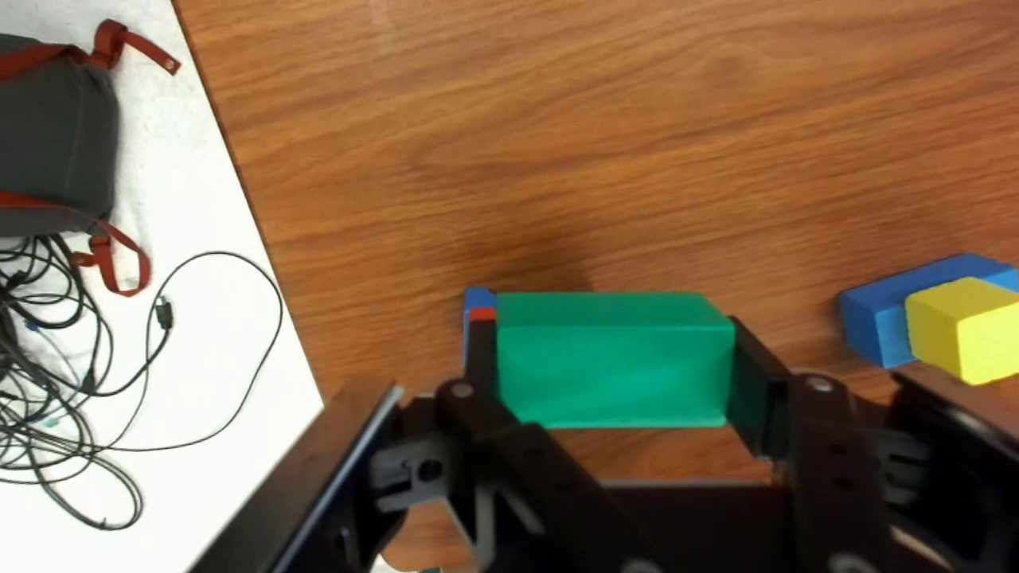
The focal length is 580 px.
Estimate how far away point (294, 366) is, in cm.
101.9
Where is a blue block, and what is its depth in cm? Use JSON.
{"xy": [872, 303], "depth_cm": 25.1}
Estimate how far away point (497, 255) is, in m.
0.258
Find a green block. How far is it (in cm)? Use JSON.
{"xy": [614, 359], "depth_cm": 14.7}
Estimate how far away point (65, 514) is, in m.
1.113
